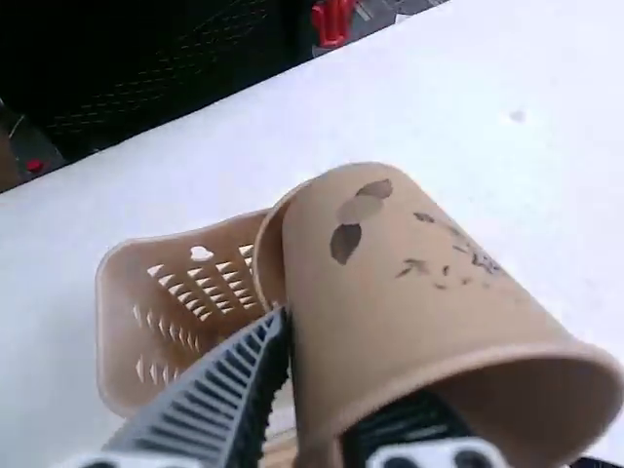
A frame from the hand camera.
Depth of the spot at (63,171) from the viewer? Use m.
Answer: 0.402
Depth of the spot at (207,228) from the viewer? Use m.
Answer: 0.215
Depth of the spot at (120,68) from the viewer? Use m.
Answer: 0.546
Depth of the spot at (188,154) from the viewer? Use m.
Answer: 0.403
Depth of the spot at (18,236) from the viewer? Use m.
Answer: 0.378
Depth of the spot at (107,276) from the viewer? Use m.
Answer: 0.206
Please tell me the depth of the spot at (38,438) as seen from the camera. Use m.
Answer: 0.315
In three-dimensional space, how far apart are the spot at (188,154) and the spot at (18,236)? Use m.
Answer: 0.160
